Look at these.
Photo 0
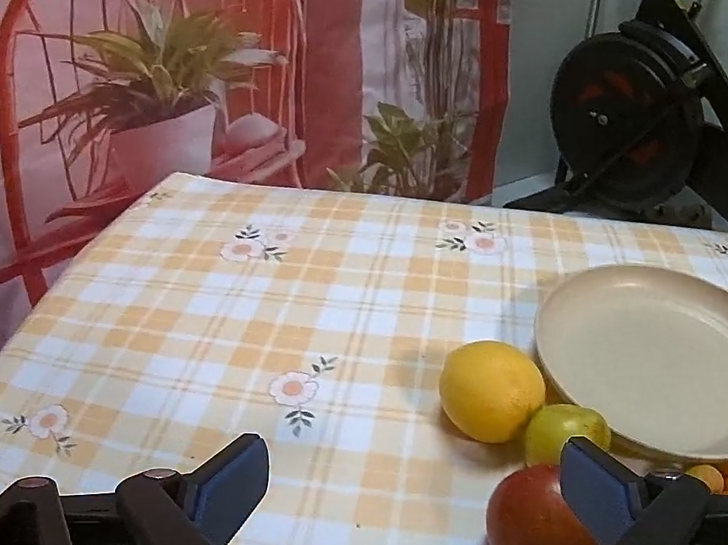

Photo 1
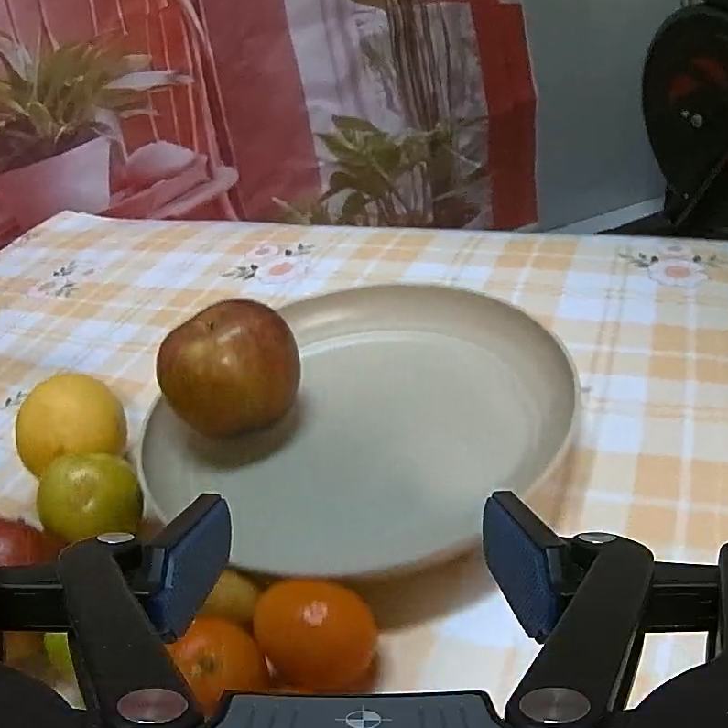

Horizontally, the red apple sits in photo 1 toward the left.
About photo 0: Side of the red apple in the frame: right.
